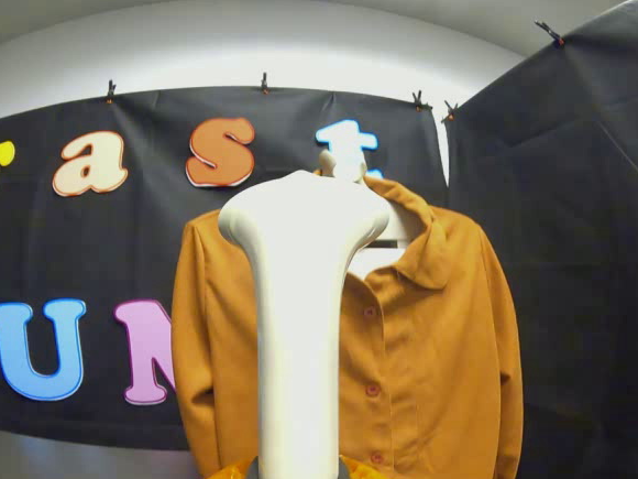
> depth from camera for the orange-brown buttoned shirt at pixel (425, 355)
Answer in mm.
Around 386 mm.
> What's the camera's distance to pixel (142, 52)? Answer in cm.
Depth: 107.6 cm.
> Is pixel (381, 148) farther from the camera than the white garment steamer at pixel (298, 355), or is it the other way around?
Pixel (381, 148) sits farther back.
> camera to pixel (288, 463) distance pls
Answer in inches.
That's 3.7 in.
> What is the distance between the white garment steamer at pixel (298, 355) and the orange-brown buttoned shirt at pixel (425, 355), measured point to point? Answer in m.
About 0.318 m, straight-line.
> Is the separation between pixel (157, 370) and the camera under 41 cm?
No
